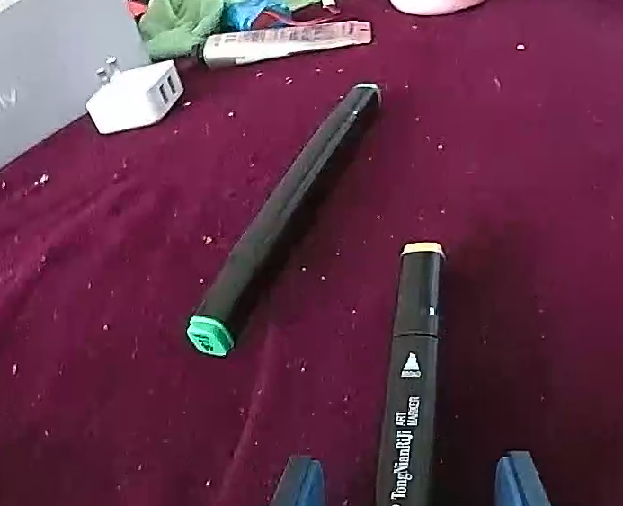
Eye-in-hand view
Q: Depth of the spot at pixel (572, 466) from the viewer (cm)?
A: 11.0 cm or so.
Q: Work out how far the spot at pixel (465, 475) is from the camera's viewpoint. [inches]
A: It's about 4.6 in away.
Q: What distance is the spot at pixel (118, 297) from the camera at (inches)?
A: Estimated at 7.8 in.
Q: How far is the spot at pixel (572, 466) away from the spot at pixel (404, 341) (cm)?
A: Around 5.0 cm.
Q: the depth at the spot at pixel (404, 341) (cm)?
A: 13.0 cm from the camera.
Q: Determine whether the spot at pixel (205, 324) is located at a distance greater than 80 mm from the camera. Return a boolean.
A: True
